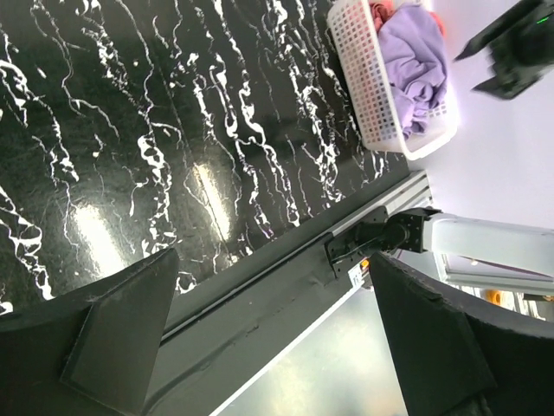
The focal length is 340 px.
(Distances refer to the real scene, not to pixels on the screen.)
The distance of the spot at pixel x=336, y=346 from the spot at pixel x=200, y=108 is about 468 mm.
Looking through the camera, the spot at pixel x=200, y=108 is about 465 mm away.
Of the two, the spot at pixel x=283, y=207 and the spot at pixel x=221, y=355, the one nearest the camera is the spot at pixel x=221, y=355.
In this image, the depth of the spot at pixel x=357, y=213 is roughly 671 mm.
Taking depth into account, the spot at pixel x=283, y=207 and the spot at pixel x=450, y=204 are 513 mm apart.
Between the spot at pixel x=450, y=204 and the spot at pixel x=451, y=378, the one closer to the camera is the spot at pixel x=451, y=378.
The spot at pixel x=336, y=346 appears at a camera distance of 616 mm.
